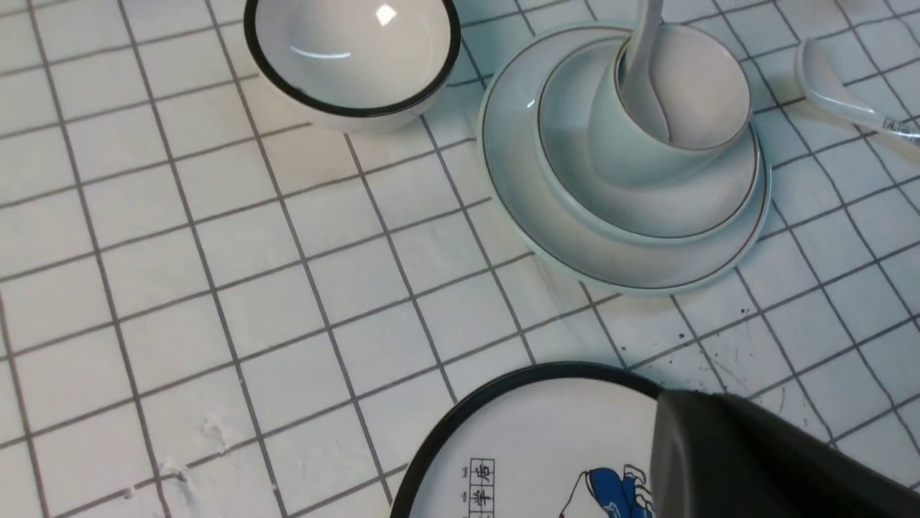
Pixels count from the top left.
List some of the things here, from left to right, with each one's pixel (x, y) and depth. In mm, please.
white bowl with black rim: [348, 65]; 376 mm
white plate with black rim: [507, 145]; 379 mm
white plate with black rim: [567, 439]; 332 mm
white spoon: [638, 93]; 336 mm
white plate with black rim: [696, 206]; 372 mm
light blue cup: [704, 93]; 342 mm
white spoon: [814, 73]; 436 mm

